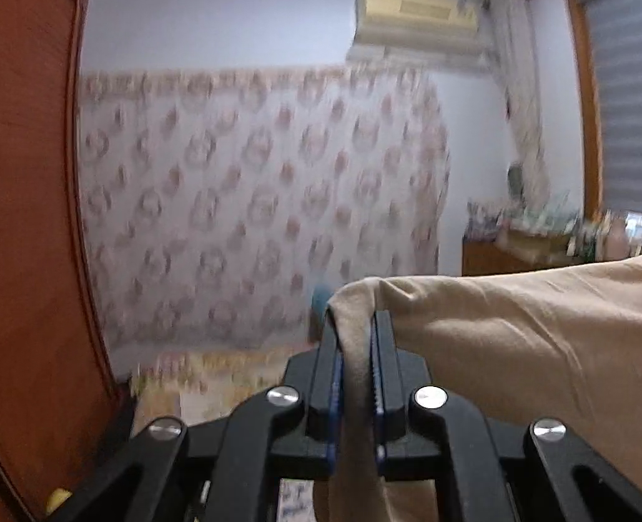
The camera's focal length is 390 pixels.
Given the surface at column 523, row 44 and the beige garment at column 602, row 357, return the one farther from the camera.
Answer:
surface at column 523, row 44
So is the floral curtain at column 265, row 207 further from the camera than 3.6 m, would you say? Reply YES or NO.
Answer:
NO
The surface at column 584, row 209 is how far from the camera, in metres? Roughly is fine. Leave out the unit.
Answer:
1.9
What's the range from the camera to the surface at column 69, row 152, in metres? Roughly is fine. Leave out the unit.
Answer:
1.0
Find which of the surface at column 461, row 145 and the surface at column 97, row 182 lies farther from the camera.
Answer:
surface at column 461, row 145
